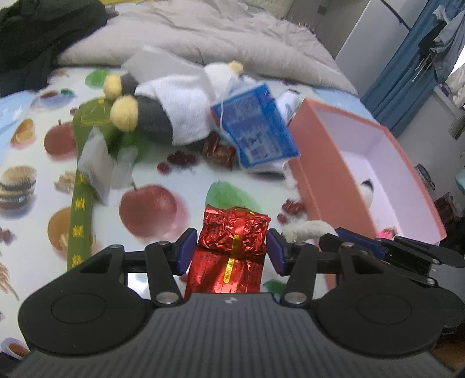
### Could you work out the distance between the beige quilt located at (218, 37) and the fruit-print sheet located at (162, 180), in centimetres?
Around 50.4cm.

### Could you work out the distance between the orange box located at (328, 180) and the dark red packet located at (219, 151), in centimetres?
Around 18.7cm.

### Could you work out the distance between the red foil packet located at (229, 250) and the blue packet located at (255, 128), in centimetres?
Around 23.4cm.

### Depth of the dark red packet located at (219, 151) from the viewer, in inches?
Around 14.2in.

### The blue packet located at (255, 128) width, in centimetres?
Around 9.1cm.

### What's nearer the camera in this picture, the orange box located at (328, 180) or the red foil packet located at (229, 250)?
The red foil packet.

